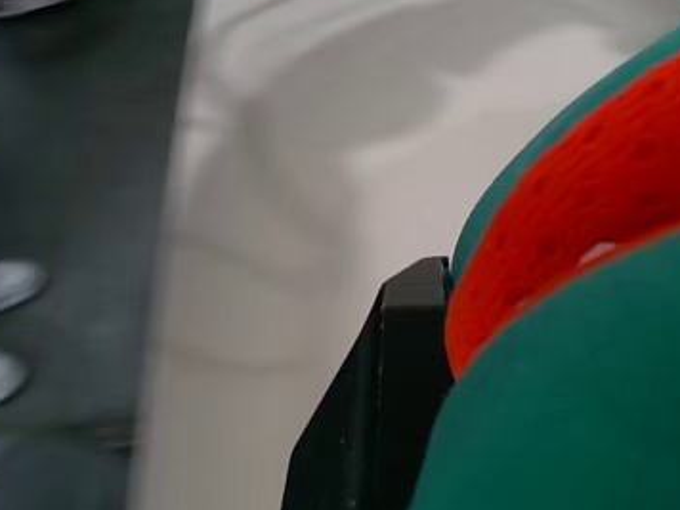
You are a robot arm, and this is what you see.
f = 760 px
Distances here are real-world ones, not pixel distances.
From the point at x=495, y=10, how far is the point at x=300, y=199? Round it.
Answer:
About 0.16m.
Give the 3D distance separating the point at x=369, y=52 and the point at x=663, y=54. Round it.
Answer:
About 0.34m.
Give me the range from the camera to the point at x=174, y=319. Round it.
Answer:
About 0.31m.
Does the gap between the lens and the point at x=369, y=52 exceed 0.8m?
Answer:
No.
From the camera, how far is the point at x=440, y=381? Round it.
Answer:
About 0.07m.
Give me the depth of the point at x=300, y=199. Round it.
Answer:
About 0.33m.
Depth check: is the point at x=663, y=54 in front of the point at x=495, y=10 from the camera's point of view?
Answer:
Yes.
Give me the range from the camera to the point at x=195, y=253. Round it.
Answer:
About 0.32m.
